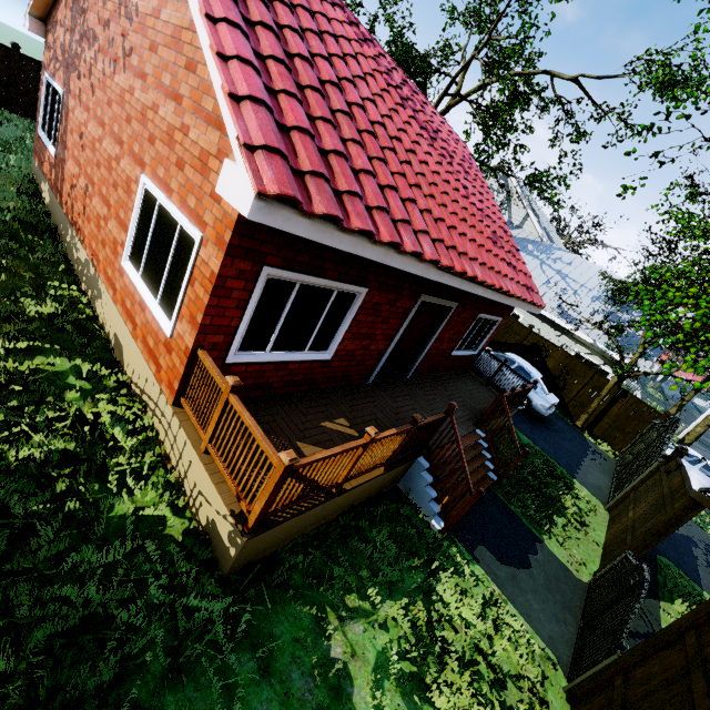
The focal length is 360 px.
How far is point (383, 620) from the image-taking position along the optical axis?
4254mm

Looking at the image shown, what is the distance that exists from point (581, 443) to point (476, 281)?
37.4ft

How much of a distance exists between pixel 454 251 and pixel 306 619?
555 cm

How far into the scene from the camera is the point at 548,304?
18578 mm

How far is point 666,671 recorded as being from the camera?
3.75 meters

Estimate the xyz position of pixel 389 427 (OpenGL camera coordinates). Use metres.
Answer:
(0.65, -1.36, -6.63)

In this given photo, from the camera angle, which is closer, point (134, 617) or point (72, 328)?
point (134, 617)

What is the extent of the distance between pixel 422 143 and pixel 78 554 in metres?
8.45

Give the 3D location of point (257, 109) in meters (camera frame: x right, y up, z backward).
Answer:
(-0.87, 2.20, -3.17)

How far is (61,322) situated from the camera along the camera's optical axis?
5902 mm

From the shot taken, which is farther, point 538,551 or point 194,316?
point 538,551

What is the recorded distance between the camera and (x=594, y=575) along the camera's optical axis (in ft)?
23.5

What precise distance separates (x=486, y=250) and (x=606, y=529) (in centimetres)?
795

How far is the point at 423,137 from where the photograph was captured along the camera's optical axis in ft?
24.8

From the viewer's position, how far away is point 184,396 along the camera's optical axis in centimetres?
452

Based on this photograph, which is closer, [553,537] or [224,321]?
[224,321]

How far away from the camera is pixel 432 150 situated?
778 centimetres

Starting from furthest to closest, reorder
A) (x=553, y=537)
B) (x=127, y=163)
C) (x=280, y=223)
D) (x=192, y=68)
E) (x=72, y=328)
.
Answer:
(x=553, y=537) > (x=72, y=328) > (x=127, y=163) > (x=192, y=68) > (x=280, y=223)

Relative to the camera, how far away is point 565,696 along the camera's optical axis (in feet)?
15.7

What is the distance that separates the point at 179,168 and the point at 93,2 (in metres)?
4.95

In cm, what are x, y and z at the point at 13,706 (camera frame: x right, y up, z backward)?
(-242, -249, -251)

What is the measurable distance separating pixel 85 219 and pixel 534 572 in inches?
416

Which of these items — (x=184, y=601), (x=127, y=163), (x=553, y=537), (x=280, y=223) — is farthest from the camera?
(x=553, y=537)
